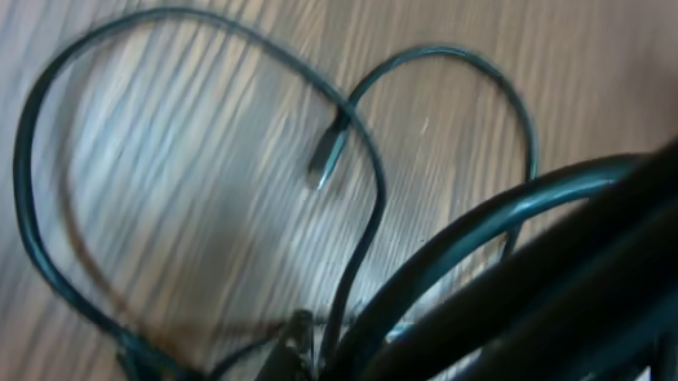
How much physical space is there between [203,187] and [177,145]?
0.021 metres

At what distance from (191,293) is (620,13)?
312 millimetres

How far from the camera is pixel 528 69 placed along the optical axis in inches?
9.60

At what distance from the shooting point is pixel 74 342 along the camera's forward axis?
0.525 ft

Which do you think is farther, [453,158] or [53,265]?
[453,158]

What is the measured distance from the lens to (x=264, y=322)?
18.5 centimetres

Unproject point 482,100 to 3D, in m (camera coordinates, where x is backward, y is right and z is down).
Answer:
(-0.231, 0.079, -0.050)

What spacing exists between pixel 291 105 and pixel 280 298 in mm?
88

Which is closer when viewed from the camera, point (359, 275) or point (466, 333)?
point (466, 333)

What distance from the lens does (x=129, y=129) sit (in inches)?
6.70

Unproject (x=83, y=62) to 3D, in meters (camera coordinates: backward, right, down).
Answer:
(-0.165, -0.101, -0.051)

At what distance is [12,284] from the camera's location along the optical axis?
154mm

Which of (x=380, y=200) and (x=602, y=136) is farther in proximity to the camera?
(x=602, y=136)

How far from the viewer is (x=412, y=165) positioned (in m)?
0.214

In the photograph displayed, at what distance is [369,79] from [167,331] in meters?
0.145

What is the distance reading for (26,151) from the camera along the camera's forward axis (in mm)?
157

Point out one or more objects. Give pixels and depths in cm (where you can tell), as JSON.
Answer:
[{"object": "cables", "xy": [444, 51]}, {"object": "silver-tipped plug", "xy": [324, 160], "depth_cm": 19.7}]

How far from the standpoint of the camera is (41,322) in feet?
0.514
